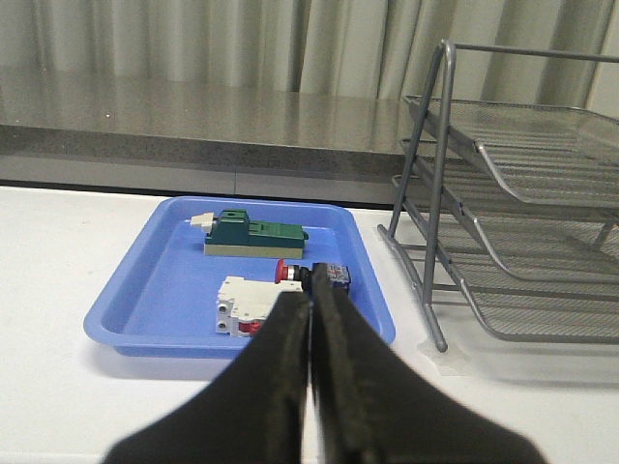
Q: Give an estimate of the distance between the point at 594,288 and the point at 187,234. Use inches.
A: 19.4 inches
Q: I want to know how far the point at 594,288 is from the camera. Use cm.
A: 54.8 centimetres
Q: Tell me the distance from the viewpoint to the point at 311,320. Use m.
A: 0.113 metres
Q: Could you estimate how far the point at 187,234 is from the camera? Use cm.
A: 61.8 centimetres
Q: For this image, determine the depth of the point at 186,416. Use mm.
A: 66 millimetres
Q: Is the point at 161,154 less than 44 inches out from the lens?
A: yes
